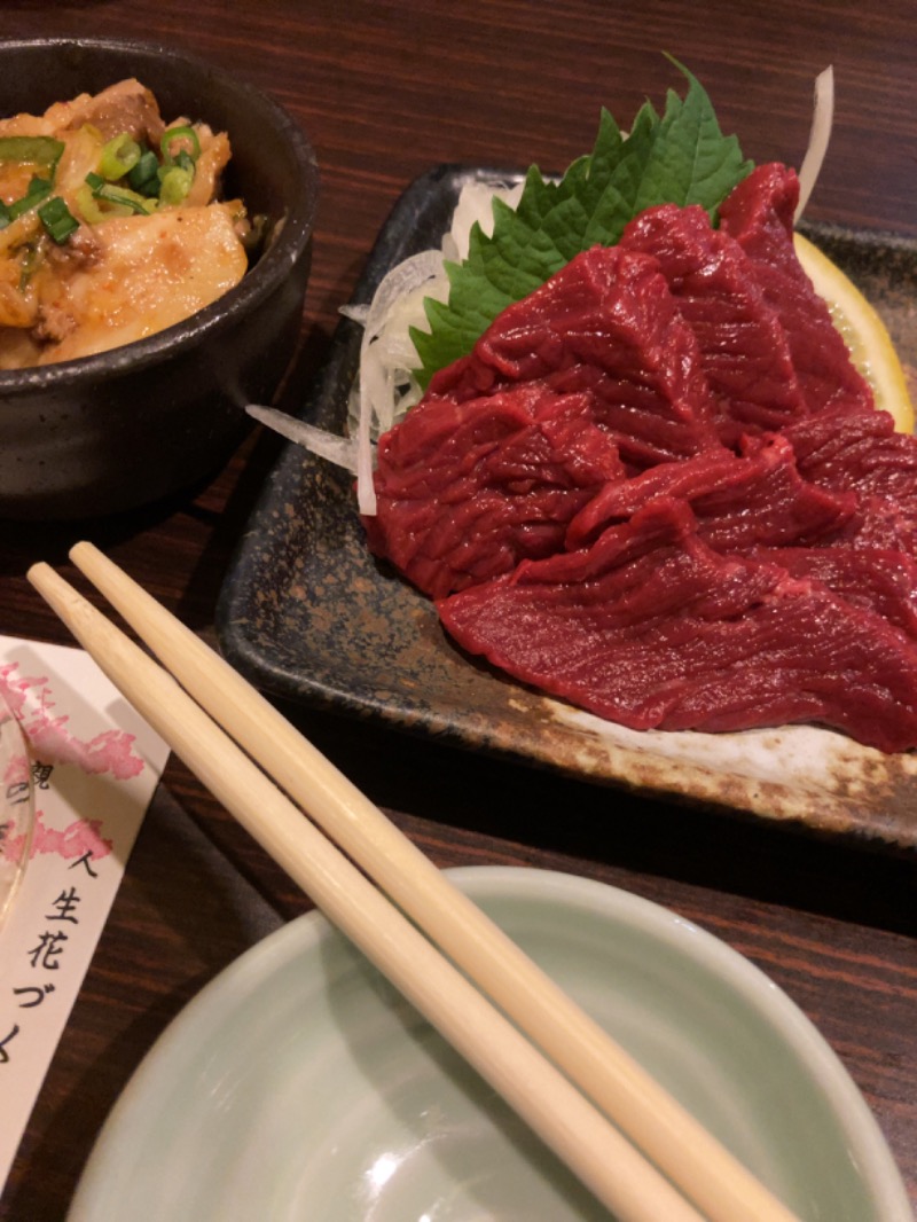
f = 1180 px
Operator: Guess how far the green shiso leaf is from the lens.
Robot: 238 millimetres
